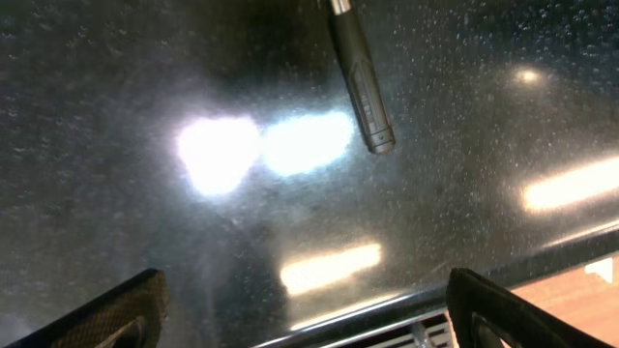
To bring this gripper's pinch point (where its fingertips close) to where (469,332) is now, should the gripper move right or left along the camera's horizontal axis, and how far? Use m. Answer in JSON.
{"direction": "right", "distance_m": 0.047}

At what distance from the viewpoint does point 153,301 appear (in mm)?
98

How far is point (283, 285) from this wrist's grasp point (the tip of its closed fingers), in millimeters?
147

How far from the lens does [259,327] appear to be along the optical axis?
0.250 m

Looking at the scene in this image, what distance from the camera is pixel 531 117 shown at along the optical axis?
0.667ft

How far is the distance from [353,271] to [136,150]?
16.8 centimetres

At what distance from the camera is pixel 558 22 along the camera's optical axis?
0.182 meters

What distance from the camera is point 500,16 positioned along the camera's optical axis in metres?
0.178

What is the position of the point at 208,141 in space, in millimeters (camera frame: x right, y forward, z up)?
(-60, 190, 21)

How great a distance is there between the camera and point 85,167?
190 mm

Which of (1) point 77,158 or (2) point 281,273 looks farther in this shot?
(2) point 281,273

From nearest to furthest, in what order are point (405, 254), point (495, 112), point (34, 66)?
point (34, 66), point (495, 112), point (405, 254)

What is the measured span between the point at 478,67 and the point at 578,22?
0.061 metres

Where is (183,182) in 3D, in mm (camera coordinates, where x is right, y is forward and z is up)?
(-78, 199, -3)

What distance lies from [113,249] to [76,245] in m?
0.023

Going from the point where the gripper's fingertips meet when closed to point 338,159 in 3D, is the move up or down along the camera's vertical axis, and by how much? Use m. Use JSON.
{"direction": "up", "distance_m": 0.042}

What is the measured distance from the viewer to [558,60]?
7.50 inches

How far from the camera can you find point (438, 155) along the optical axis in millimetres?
208

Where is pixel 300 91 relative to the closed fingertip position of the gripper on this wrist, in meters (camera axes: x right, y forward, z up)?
(-0.005, 0.085, 0.080)

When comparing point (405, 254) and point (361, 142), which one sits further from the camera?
point (405, 254)

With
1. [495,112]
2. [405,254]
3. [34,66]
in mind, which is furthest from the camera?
[405,254]

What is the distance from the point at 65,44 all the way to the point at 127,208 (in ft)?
0.320

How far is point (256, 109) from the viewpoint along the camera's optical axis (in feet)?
0.609

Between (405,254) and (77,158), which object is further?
(405,254)

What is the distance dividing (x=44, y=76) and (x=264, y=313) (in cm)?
20.7

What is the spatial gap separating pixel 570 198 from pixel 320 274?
191mm

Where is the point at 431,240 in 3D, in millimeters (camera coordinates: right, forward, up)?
(91, 232, -46)
